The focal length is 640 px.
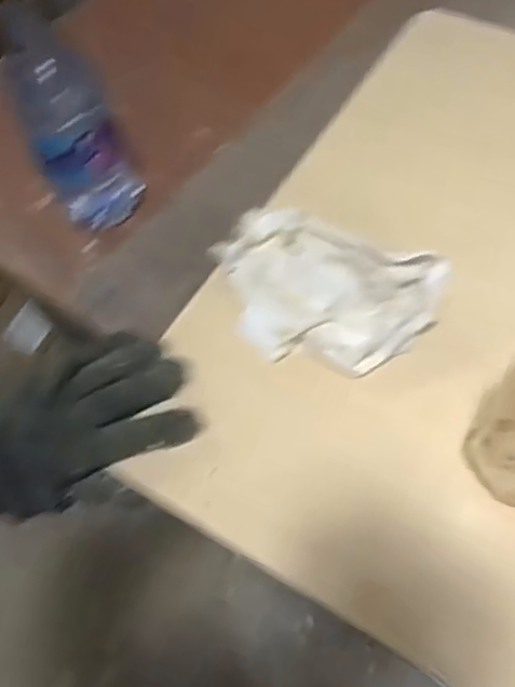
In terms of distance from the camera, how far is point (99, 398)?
43.1 centimetres

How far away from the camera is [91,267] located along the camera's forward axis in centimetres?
53.6

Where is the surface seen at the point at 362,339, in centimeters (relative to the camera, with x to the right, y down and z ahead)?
(7.1, -0.3, 43.3)

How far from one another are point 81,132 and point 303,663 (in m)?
1.01

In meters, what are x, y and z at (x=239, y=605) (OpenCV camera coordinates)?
(-0.030, 0.464, 1.194)

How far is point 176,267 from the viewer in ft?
1.69

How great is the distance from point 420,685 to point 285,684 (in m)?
0.23

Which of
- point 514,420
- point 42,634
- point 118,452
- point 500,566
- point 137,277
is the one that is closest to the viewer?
point 514,420

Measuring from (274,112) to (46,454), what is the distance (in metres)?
0.37

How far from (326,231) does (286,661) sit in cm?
95.9

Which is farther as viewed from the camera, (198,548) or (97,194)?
(198,548)

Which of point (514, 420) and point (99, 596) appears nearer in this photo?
point (514, 420)

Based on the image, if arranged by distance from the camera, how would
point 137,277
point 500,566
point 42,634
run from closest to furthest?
1. point 137,277
2. point 500,566
3. point 42,634

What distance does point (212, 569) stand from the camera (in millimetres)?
1195

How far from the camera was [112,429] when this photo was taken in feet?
1.40

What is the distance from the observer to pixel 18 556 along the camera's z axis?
1108mm

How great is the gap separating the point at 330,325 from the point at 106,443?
0.541 feet

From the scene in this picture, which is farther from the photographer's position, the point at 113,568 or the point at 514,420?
the point at 113,568

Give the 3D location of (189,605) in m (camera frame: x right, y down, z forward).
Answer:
(-0.117, 0.458, 1.185)

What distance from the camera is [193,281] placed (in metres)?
0.51

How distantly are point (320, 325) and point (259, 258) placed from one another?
65mm

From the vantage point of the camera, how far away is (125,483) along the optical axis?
0.42 meters

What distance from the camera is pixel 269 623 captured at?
46.86 inches
